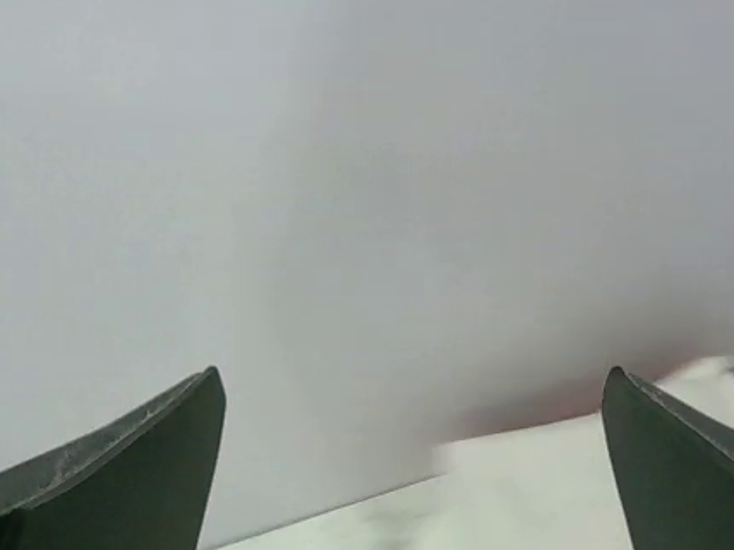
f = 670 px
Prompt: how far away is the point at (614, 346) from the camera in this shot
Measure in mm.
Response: 563 mm

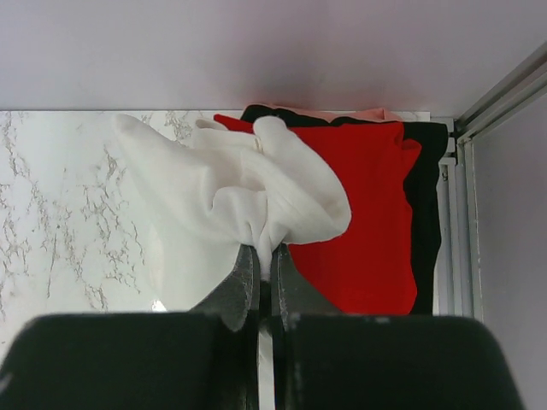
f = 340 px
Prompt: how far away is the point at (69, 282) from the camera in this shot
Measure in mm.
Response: 452 mm

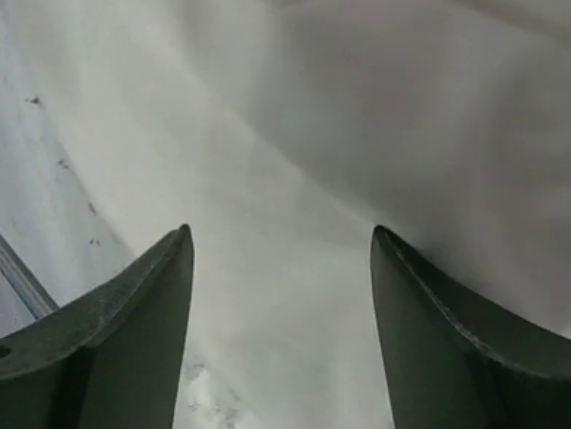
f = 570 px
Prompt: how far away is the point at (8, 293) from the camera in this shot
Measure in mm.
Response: 860 mm

